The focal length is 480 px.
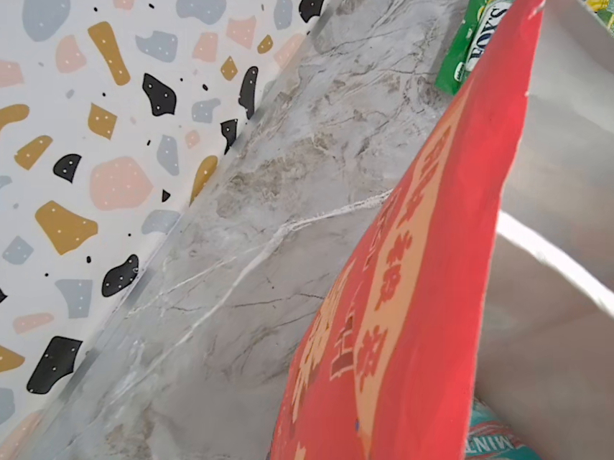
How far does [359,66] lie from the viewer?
0.569 metres

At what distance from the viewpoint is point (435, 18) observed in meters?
0.562

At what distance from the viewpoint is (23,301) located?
0.478m

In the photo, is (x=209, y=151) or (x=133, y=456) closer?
(x=133, y=456)

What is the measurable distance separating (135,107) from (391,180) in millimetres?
256

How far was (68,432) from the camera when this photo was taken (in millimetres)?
460

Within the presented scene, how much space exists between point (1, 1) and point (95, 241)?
7.58 inches

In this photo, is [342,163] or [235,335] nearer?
[235,335]

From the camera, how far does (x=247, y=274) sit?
1.557 feet

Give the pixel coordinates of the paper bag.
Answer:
[382,364]

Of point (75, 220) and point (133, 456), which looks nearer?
point (133, 456)

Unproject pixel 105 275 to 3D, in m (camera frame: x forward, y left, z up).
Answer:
(0.531, 0.198, -0.047)

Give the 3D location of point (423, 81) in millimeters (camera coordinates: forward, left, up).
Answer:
(517, -127, 144)

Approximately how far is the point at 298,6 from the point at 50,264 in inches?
15.79

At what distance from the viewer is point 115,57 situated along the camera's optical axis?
1.630ft

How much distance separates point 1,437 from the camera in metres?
0.484

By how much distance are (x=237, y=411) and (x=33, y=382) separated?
0.728 ft

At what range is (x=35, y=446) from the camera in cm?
47.5
